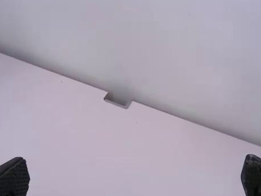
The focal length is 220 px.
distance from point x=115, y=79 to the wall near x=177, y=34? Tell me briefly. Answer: The Euclidean distance from point x=115, y=79 to the wall near x=177, y=34 measures 20.3 cm.
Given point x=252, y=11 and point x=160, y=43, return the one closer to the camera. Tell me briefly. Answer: Of point x=252, y=11 and point x=160, y=43, nearest the camera position is point x=252, y=11.
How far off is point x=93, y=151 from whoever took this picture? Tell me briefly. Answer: The camera sees point x=93, y=151 at a depth of 43.8 cm.
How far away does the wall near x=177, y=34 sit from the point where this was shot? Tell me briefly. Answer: Looking through the camera, the wall near x=177, y=34 is about 41.3 cm away.
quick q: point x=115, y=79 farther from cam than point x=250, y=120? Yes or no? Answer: yes
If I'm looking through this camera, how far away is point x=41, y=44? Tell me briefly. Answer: The distance between the lens and point x=41, y=44 is 58.5 cm.
